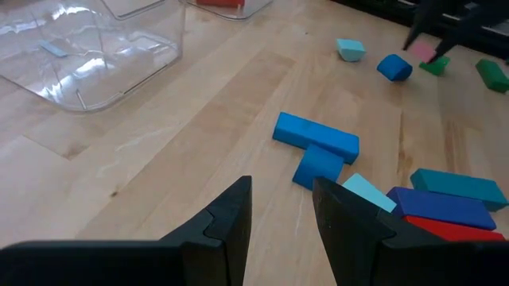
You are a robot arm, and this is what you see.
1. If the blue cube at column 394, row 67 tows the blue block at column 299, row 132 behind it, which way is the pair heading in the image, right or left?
right
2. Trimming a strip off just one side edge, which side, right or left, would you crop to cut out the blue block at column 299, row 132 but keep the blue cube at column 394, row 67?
left
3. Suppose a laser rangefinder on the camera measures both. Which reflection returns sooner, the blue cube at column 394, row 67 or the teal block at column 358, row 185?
the teal block
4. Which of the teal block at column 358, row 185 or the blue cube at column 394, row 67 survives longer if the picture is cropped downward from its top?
the teal block
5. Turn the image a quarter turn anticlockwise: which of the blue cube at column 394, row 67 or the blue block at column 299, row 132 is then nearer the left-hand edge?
the blue cube
